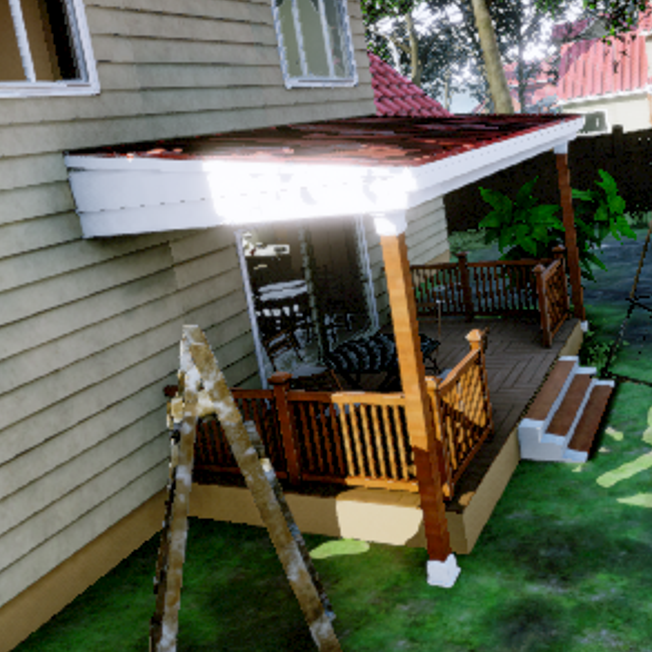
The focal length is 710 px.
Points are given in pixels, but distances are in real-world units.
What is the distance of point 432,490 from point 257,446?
1.48 metres

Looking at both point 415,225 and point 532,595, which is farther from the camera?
point 415,225

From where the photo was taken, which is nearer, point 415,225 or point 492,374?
point 492,374

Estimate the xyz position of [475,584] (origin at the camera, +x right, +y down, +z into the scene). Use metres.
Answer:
(1.14, 1.88, 5.54)

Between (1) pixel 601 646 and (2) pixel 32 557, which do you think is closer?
(1) pixel 601 646

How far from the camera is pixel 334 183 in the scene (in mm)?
4924

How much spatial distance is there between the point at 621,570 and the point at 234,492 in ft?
11.3

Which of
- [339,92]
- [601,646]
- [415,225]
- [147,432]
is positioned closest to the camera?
[601,646]

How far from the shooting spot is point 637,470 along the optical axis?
6529 mm

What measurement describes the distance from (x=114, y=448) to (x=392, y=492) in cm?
249

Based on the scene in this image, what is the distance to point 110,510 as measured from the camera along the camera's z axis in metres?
6.73

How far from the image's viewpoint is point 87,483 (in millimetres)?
6518

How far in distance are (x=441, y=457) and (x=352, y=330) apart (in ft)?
18.0

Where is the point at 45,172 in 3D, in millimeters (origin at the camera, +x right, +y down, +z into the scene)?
(-2280, -1298, 6005)

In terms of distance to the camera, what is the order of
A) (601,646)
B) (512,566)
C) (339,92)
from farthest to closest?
1. (339,92)
2. (512,566)
3. (601,646)

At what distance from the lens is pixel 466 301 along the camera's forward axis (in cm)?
1052

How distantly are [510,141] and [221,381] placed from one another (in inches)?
146

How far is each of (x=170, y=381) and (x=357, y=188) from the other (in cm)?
331

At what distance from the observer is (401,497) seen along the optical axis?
6177 millimetres

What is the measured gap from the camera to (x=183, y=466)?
452 centimetres

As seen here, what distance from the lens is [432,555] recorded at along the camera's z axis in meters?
5.60

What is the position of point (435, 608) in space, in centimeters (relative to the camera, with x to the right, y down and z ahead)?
(81, 198, 539)

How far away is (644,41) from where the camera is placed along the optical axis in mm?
37902
